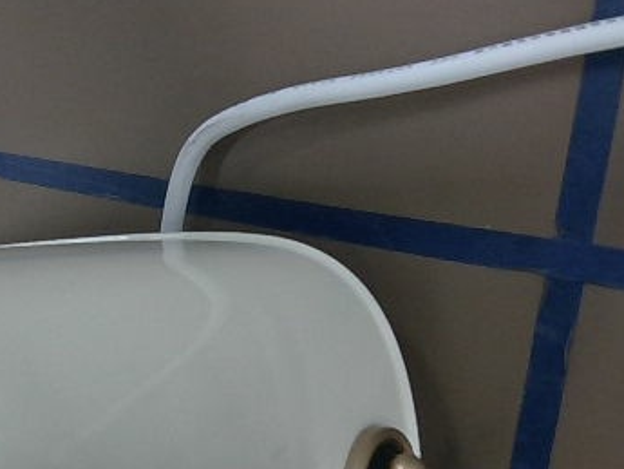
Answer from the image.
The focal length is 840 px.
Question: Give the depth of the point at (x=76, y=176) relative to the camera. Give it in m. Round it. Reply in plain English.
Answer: The point at (x=76, y=176) has a depth from the camera of 0.30 meters.

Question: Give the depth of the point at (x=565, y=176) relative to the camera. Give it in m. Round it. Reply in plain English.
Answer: The point at (x=565, y=176) has a depth from the camera of 0.22 meters.

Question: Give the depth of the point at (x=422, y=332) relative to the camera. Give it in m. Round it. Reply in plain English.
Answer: The point at (x=422, y=332) has a depth from the camera of 0.24 meters.

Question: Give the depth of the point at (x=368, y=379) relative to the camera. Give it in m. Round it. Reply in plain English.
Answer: The point at (x=368, y=379) has a depth from the camera of 0.20 meters.

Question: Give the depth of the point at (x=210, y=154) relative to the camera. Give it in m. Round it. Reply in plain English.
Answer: The point at (x=210, y=154) has a depth from the camera of 0.27 meters.

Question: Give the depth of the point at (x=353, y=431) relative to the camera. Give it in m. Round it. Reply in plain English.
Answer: The point at (x=353, y=431) has a depth from the camera of 0.19 meters.

